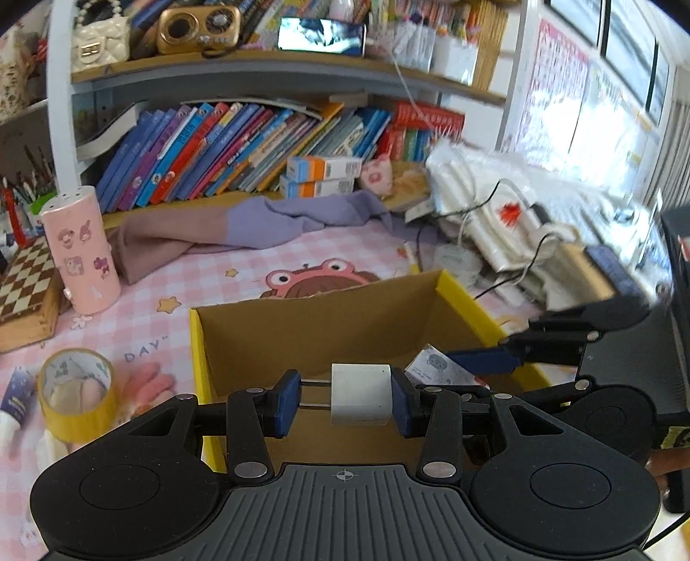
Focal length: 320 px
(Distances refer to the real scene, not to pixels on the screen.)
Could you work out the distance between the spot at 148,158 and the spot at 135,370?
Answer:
40.6 centimeters
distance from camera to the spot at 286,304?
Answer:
25.6 centimeters
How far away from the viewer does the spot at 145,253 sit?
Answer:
42.2 centimeters
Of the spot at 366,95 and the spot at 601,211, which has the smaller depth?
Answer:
the spot at 366,95
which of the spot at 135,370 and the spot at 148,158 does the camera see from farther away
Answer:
the spot at 148,158
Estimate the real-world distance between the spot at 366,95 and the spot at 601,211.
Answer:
143.4 centimeters
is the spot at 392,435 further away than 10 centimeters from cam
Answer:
yes
